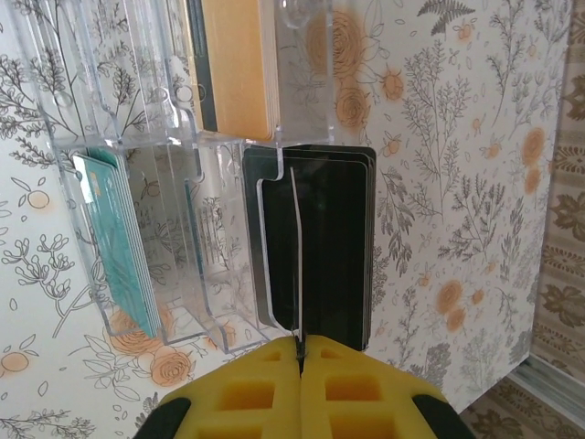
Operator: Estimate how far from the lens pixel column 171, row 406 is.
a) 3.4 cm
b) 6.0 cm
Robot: b
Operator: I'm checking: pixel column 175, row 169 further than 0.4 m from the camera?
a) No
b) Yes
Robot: a
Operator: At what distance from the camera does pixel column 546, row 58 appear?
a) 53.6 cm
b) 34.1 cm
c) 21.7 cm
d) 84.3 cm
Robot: b
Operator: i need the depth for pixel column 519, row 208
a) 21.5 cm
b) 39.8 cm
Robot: b
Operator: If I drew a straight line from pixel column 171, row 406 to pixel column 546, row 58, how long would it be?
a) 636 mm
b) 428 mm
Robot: b
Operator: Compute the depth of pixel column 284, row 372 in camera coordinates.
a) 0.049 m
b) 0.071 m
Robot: b
